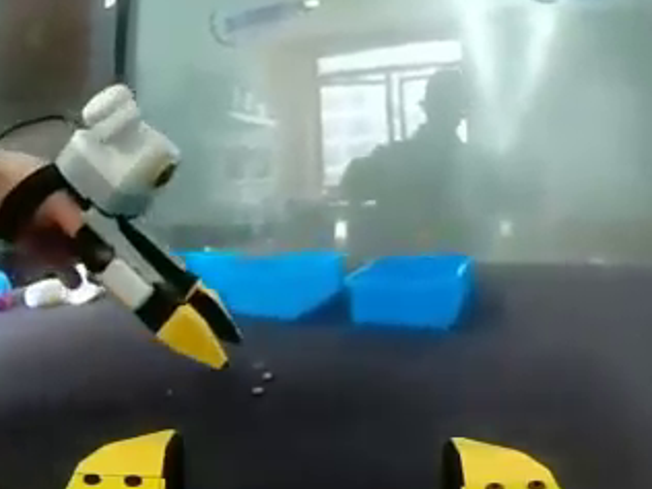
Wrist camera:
The range from the camera to the spot at (x=164, y=21) is 0.936 meters.
Between the spot at (x=360, y=426) and the spot at (x=609, y=355), the more distant from the lens is the spot at (x=609, y=355).
Along the camera's viewing axis, the spot at (x=613, y=459) is 0.176 meters out.
Of the spot at (x=139, y=316) and the spot at (x=376, y=335), the lower depth value goes to the spot at (x=139, y=316).
Measured from the camera, the spot at (x=296, y=149) is 0.857 meters away.
The vector from the spot at (x=164, y=21) to the spot at (x=296, y=149) has a length of 0.509 meters.
